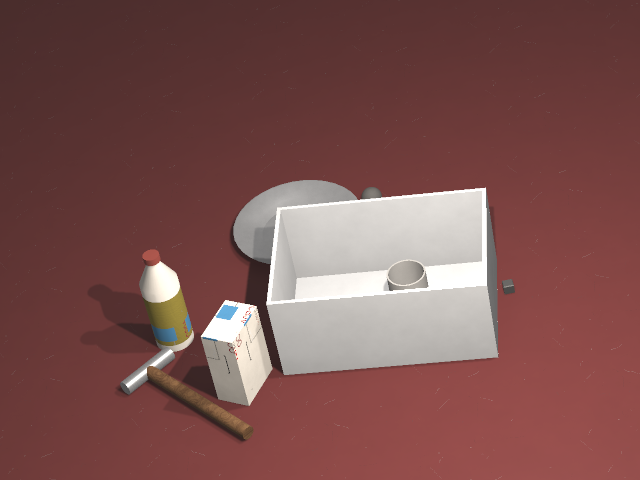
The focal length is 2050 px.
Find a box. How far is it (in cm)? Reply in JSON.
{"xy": [236, 352], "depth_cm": 350.4}
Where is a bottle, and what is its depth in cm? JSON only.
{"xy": [165, 304], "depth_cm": 364.9}
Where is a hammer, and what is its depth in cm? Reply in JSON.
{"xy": [183, 392], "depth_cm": 360.1}
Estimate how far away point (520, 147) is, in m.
4.002
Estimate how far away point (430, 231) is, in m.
3.722
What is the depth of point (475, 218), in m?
3.696
